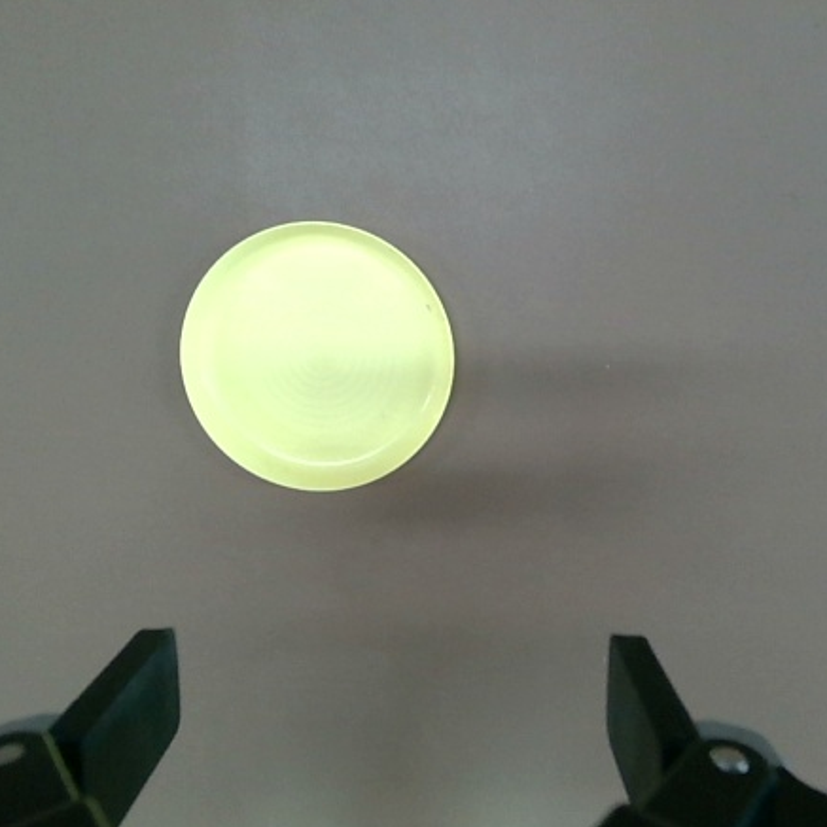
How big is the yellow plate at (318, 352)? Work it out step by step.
Physical size: about 18.7 cm
Edges: (180, 355), (453, 355)
Size in the image = 453 - 180 = 273 px
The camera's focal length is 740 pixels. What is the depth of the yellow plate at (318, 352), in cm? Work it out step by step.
Distance from the camera = focal length * physical size / size in the image = 740 * 18.7 / 273 = 50.7 cm
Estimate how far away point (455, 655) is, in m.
0.557
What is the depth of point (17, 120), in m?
0.484
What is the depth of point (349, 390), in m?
0.514
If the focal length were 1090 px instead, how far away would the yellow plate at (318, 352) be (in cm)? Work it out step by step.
Distance from the camera = focal length * physical size / size in the image = 1090 * 18.7 / 273 = 74.7 cm
